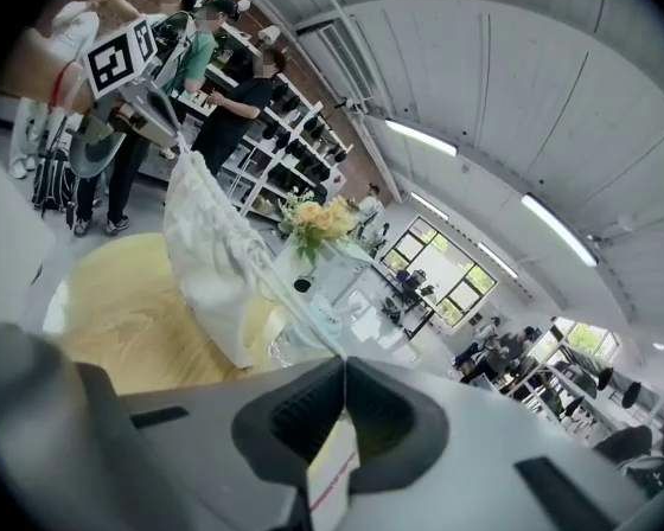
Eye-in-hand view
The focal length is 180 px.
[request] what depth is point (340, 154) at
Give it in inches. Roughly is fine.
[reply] 113
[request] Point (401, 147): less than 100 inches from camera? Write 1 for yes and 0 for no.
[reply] 0
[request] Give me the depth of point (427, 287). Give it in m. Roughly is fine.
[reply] 4.45
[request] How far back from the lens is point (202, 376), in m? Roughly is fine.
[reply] 0.23
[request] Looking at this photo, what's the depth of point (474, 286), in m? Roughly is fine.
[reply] 3.88
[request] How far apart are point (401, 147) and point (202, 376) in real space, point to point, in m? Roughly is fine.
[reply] 4.53
